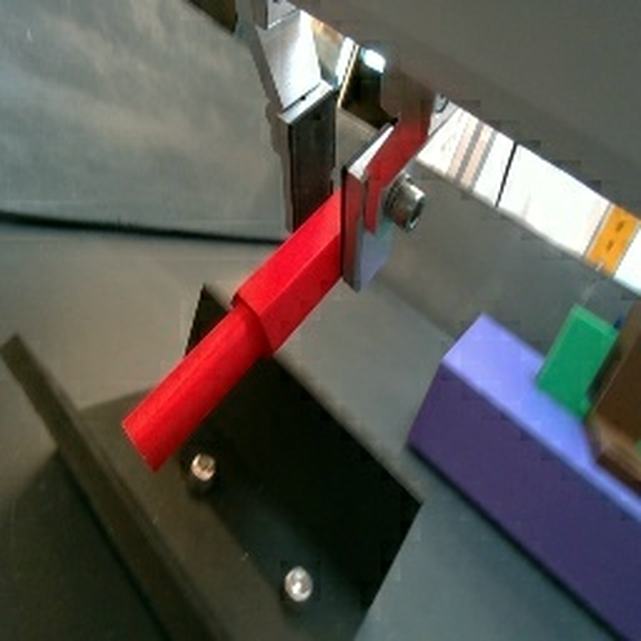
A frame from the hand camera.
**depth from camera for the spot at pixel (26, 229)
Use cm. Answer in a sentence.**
The distance from the camera to the spot at pixel (26, 229) is 25.0 centimetres.

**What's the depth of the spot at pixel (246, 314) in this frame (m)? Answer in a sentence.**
From the viewpoint of this photo, the spot at pixel (246, 314) is 0.129 metres away.

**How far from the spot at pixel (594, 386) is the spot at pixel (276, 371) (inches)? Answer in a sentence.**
The straight-line distance between the spot at pixel (276, 371) and the spot at pixel (594, 386) is 10.6 inches.

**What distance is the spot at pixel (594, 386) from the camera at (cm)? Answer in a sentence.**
The spot at pixel (594, 386) has a depth from the camera of 29.9 centimetres.

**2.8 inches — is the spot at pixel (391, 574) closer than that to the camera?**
no

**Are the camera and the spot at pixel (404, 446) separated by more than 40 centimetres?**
no

